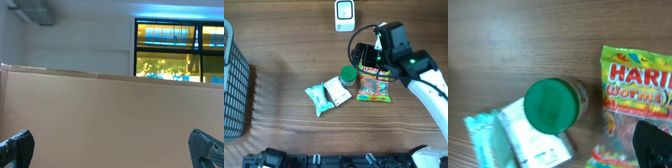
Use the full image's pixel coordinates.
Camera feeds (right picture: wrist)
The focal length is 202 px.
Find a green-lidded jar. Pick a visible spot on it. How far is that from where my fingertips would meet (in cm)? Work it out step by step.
Where the fingertips would meet: at (536, 129), depth: about 9.5 cm
Green-lidded jar: at (551, 106), depth: about 23.6 cm
Forward = object depth - fingertip depth = 23.6 - 9.5 = 14.1 cm
Right of the fingertips: about 1.7 cm
Down from the fingertips: about 2.5 cm
Distance = sqrt(forward^2 + right^2 + down^2) = sqrt(14.1^2 + 1.7^2 + 2.5^2) = 14.4 cm
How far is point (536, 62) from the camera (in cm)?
34.0
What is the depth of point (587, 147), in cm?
29.5
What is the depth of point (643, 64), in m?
0.26
